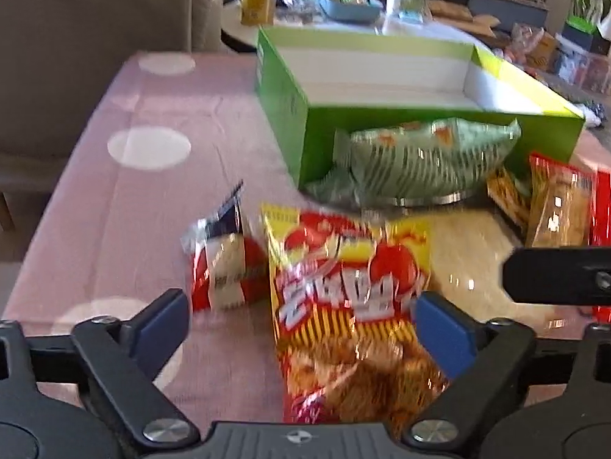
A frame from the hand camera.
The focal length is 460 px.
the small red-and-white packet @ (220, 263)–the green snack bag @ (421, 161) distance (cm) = 14.1
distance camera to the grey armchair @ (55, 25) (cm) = 57.3
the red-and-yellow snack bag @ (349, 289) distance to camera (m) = 0.199
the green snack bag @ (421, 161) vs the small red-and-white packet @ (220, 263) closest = small red-and-white packet
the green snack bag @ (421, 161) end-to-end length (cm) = 13.0
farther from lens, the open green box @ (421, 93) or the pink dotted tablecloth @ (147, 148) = open green box
